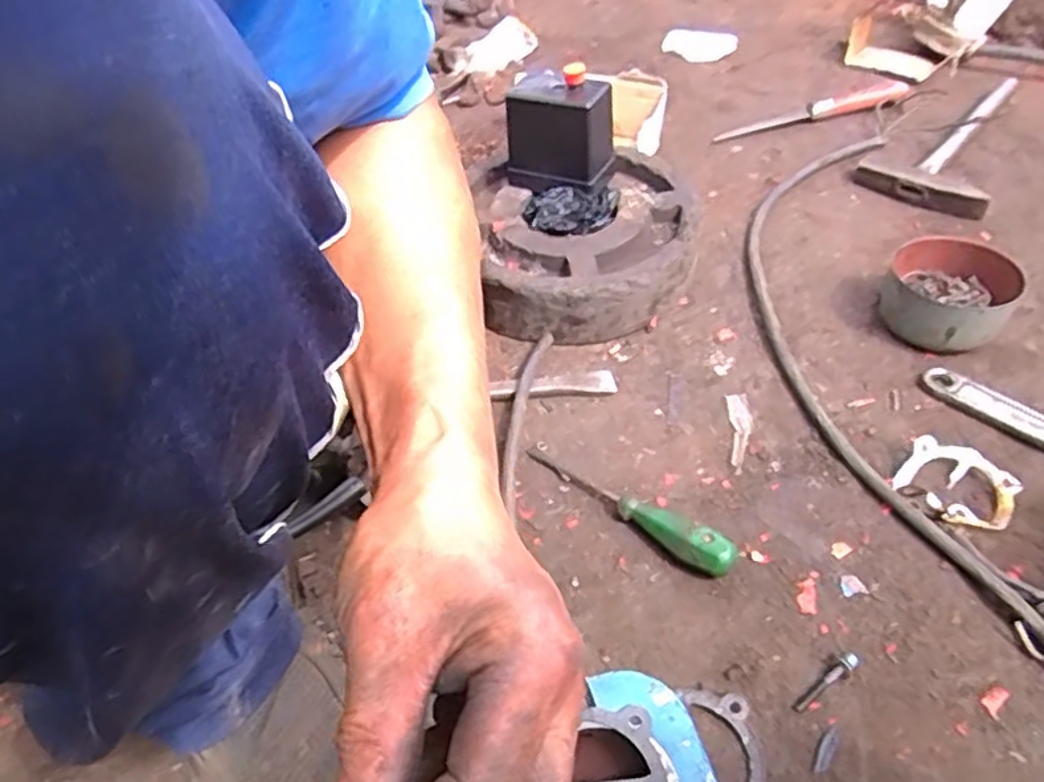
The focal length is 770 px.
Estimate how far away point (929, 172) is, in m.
0.84
